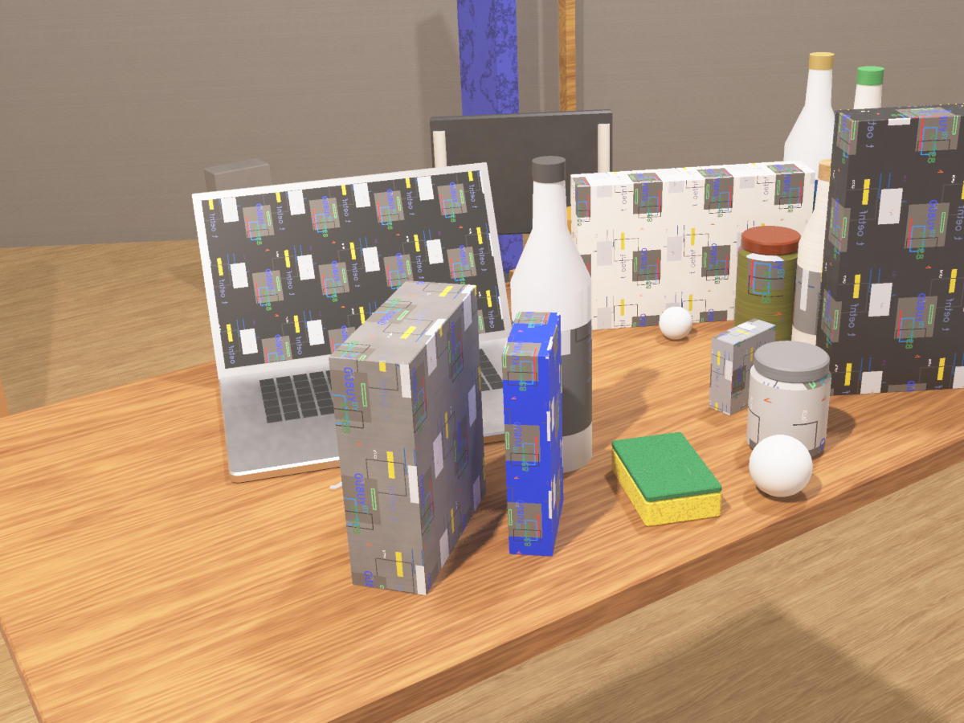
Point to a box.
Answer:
(736, 364)

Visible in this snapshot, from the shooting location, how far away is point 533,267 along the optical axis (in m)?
1.055

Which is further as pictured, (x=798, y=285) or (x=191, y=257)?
(x=191, y=257)

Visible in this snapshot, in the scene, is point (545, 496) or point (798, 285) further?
point (798, 285)

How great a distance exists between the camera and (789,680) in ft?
6.962

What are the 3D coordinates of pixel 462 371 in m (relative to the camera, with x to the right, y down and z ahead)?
(-0.017, 0.009, 0.996)

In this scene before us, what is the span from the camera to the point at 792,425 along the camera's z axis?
43.53 inches

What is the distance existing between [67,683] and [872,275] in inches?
33.62

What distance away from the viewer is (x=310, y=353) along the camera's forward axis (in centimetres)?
135.7

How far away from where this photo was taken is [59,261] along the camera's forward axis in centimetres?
450.0

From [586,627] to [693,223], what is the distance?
0.622 metres

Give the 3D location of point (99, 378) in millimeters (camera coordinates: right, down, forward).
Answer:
(-1150, 52, 3476)

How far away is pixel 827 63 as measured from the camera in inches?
56.89

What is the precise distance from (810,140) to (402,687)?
0.938m

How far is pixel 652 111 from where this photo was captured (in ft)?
14.701

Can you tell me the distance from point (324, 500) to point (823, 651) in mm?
1416

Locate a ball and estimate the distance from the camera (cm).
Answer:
[676,323], 138.6 cm

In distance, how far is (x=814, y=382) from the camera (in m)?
1.095
